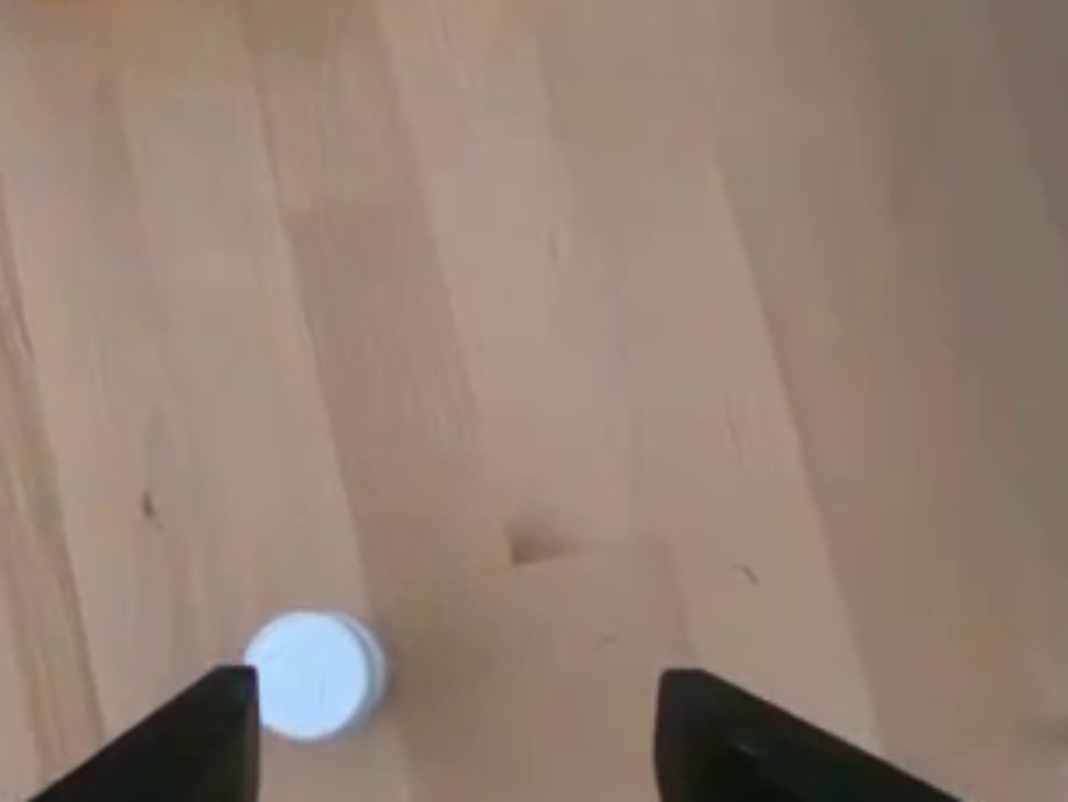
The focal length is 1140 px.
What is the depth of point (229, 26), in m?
0.388
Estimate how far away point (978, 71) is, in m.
0.356
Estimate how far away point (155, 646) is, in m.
0.366
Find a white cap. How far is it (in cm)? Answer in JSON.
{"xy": [313, 677], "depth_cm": 29.9}
